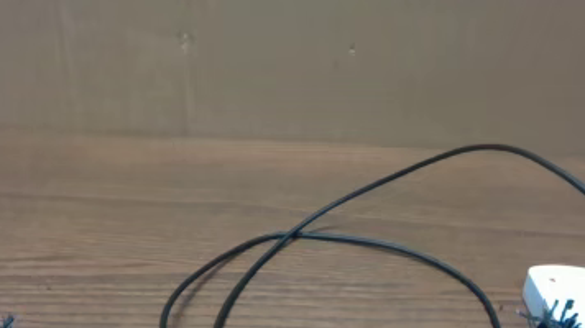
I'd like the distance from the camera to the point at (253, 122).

Roughly 25 in.

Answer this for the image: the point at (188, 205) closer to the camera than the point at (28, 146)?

Yes.

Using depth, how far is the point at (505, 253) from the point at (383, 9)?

Roughly 11 in.

